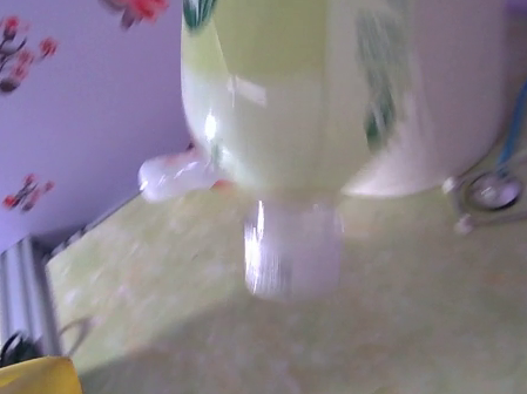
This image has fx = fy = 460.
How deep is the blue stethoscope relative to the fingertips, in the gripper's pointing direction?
326 millimetres
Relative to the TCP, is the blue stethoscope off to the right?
yes
